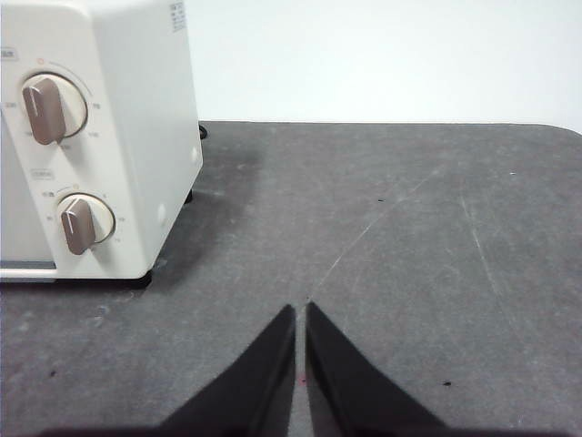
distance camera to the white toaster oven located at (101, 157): 253 mm
